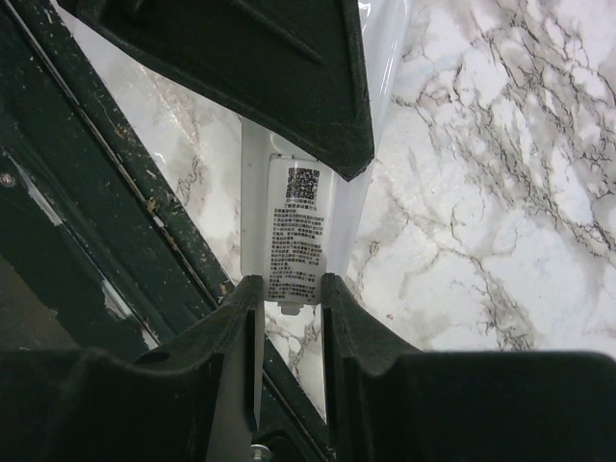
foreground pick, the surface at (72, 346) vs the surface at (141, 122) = the surface at (141, 122)
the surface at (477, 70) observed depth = 28.7 centimetres
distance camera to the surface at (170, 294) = 33.3 centimetres
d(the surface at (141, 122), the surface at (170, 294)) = 14.6 centimetres
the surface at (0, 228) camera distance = 30.8 centimetres
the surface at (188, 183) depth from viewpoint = 30.5 centimetres
